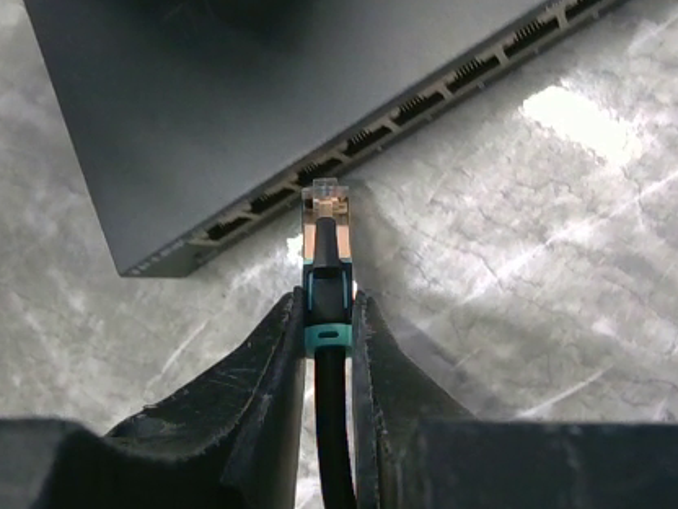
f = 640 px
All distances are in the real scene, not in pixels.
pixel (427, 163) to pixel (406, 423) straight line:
9.2 cm
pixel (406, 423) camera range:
7.9 cm
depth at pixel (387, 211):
16.3 cm
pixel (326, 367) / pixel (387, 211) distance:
4.6 cm
